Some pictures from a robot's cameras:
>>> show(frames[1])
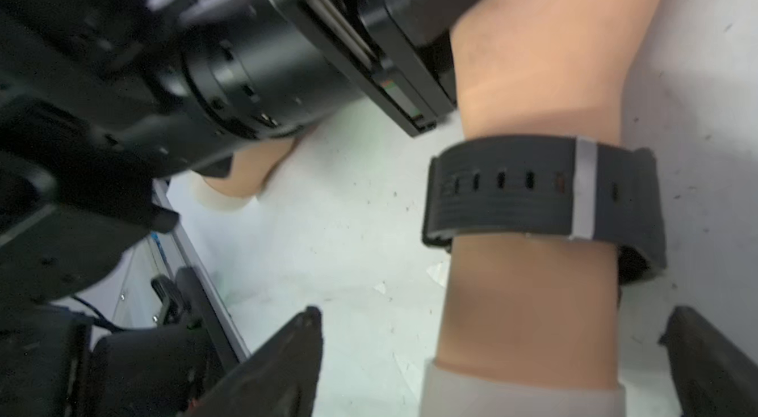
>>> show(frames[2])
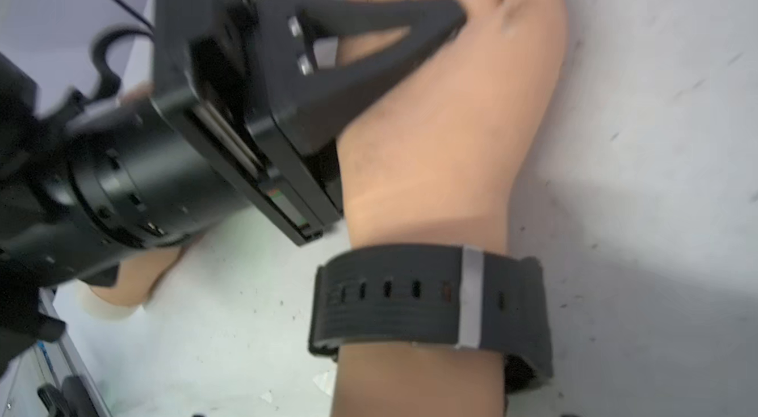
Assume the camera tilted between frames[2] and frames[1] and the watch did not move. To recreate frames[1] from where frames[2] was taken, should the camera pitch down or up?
Down
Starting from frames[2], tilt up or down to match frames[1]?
Down
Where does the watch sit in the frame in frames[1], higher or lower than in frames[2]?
Higher
